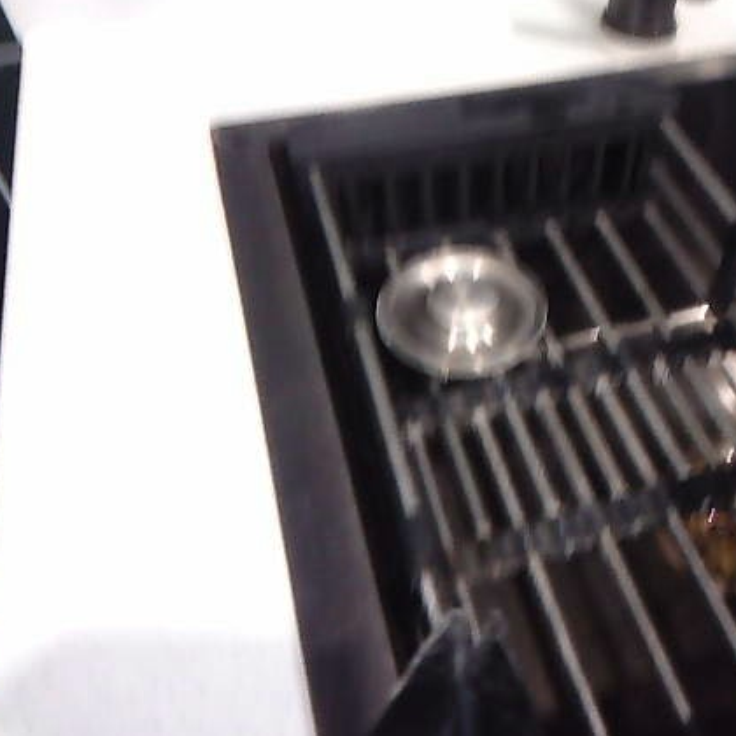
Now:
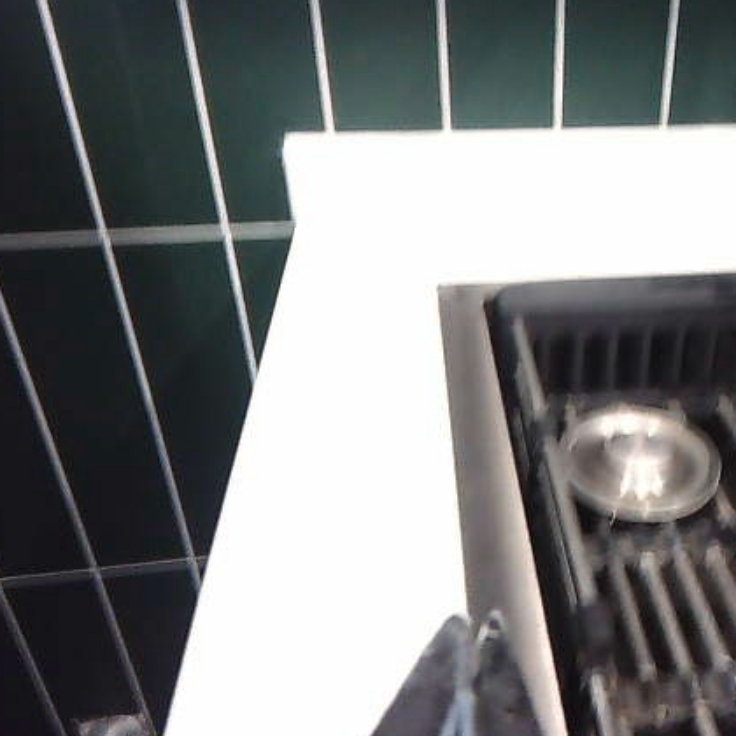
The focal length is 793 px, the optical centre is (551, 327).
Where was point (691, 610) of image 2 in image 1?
[523, 460]
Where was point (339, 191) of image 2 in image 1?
[69, 3]
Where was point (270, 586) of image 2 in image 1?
[63, 555]
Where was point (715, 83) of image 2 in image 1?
out of view
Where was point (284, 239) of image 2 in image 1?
[11, 67]
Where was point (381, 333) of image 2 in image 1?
[151, 206]
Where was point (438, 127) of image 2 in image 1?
out of view
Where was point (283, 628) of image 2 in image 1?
[85, 602]
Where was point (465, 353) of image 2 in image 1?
[254, 224]
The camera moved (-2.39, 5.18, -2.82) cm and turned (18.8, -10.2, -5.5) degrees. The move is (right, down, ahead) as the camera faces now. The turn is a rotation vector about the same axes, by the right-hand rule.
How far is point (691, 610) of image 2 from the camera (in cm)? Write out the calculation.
Match in image 1: (523, 460)
Lens distortion: small
With the camera's turn undone = (523, 460) rotated by (-18.8, 10.2, 5.5) degrees = (643, 761)
Parallax in y = 761 − 610 = 151 px
Pixels from centre = 761 − 327 = 434 px
Depth = (focal length × move down − pixels from centre × move ahead) ÷ parallax = (793 × 5.18 − 434 × (-2.82)) ÷ 151 = (4107.74 − (-1223.88)) ÷ 151 = 5331.62 ÷ 151 = 35.3 cm
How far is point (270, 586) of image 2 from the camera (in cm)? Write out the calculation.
Match in image 1: (63, 555)
Lens distortion: small
With the camera's turn undone = (63, 555) rotated by (-18.8, 10.2, 5.5) degrees = (154, 790)
Parallax in y = 790 − 586 = 204 px
Pixels from centre = 790 − 327 = 463 px
Depth = (focal length × move down − pixels from centre × move ahead) ÷ parallax = (793 × 5.18 − 463 × (-2.82)) ÷ 204 = (4107.74 − (-1305.66)) ÷ 204 = 5413.4 ÷ 204 = 26.5 cm
